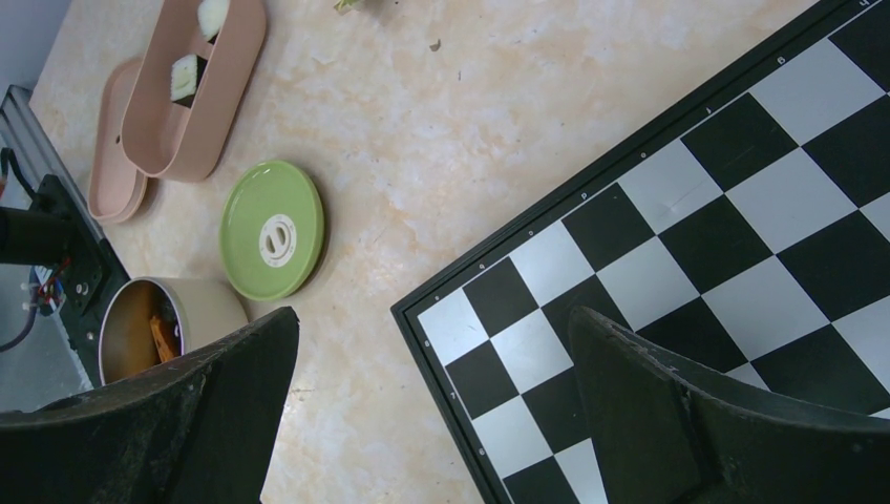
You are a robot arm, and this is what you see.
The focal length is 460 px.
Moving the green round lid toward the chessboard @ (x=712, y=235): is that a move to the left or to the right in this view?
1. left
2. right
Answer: 2
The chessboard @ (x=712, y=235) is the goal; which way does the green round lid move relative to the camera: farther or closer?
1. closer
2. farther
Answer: 1
